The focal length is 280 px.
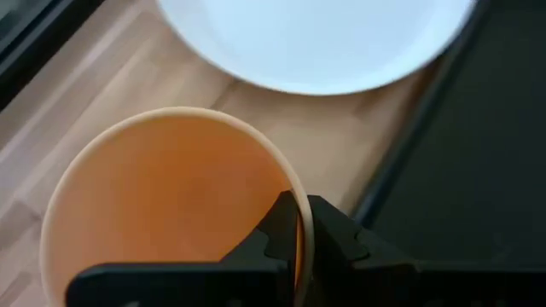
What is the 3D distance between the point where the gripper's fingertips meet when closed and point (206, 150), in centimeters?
5.0

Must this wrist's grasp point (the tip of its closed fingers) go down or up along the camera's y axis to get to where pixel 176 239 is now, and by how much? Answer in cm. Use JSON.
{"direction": "down", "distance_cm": 2.3}

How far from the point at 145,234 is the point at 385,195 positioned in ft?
0.565

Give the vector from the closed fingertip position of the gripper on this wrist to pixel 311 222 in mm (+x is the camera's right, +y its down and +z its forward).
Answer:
(1, 2, -22)

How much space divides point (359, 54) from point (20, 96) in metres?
0.307

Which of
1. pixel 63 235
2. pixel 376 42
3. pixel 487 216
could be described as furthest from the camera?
pixel 376 42

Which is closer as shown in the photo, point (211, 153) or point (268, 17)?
point (211, 153)

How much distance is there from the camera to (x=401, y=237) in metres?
0.217

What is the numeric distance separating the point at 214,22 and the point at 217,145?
0.570 feet

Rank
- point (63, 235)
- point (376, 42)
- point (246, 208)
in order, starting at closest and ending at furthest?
point (63, 235)
point (246, 208)
point (376, 42)

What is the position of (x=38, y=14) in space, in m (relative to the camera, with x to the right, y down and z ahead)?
(-0.214, -0.129, 0.248)

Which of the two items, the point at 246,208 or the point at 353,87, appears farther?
the point at 353,87

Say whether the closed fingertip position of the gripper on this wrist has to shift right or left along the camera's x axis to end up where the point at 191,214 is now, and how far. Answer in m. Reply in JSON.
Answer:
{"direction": "left", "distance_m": 0.054}

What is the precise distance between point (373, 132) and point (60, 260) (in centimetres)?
22.2

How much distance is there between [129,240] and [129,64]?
0.192 m

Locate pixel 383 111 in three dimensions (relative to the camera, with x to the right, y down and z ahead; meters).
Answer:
(0.095, -0.040, 0.243)

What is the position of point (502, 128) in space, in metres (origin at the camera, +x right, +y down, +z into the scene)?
(0.200, -0.025, 0.241)

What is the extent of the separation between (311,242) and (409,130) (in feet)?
0.544

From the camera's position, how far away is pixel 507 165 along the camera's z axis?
0.761 feet

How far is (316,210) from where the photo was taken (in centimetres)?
8.8

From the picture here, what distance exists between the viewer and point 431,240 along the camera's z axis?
0.710 feet

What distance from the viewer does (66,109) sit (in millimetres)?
242

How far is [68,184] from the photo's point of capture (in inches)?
4.12

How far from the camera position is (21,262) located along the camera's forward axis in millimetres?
214

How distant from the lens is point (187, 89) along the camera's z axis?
24.9cm

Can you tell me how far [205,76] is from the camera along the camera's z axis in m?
0.252

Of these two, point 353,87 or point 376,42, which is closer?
point 353,87
